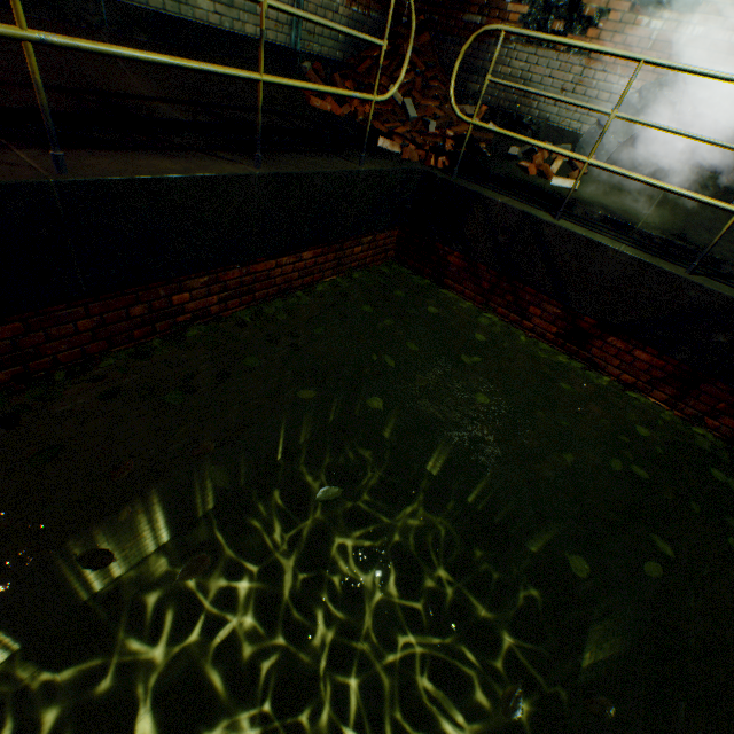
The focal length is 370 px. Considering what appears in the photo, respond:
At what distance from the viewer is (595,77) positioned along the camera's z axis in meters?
4.75

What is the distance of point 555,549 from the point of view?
210 inches

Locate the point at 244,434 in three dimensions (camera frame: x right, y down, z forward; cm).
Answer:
(-155, 85, 464)

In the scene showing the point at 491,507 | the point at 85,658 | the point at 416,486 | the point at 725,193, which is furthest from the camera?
the point at 416,486

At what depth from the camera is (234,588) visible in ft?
15.8

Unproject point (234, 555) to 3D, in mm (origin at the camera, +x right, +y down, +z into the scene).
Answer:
(-1805, 2570, 5000)

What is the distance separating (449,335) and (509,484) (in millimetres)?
2389

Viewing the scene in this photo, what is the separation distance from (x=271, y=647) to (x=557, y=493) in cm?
421

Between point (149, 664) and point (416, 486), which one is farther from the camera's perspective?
point (416, 486)

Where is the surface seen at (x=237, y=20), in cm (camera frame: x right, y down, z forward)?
(-144, -388, 410)

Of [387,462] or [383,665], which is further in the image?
[387,462]

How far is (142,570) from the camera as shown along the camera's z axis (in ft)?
14.1

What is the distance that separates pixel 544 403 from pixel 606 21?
475 cm

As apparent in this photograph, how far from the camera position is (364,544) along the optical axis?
19.1 ft

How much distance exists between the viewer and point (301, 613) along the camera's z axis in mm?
4988

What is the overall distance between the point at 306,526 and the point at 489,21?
7.83m

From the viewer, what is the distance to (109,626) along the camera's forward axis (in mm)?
4035

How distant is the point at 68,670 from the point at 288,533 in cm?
263

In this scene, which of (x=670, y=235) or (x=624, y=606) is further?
(x=624, y=606)

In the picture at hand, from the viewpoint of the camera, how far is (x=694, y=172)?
14.7 feet

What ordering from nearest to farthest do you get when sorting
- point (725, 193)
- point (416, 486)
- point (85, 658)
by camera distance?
point (85, 658)
point (725, 193)
point (416, 486)

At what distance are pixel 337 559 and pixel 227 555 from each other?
1621mm

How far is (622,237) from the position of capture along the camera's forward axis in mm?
3852
